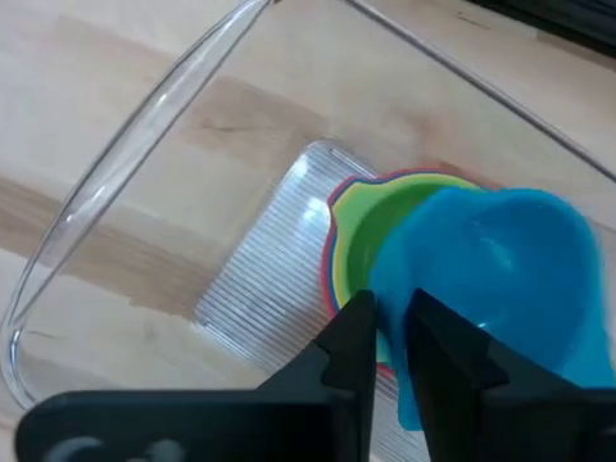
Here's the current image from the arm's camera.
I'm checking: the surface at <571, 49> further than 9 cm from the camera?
yes

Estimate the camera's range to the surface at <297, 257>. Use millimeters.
224 mm

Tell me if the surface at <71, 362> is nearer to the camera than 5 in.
no

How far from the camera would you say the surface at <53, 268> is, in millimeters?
229 mm

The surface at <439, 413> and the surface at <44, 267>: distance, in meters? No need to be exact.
0.22 m

